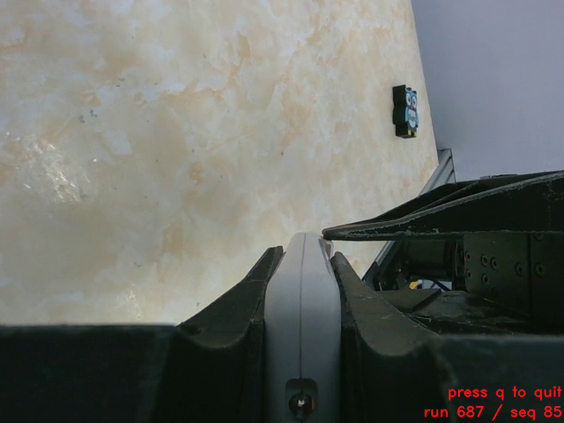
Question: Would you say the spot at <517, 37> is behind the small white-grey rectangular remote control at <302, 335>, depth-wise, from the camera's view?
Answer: Yes.

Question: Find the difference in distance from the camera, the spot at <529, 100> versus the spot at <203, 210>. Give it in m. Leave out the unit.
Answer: 0.346

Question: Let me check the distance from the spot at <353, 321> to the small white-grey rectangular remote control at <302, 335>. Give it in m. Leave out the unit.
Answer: 0.014

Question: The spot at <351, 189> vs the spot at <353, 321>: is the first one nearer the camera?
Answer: No.

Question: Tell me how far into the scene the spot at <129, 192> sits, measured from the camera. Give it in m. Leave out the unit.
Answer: 0.227

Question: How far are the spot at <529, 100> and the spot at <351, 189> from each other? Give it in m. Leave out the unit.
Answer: 0.417

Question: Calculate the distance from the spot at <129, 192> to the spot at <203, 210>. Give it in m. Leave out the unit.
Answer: 0.055

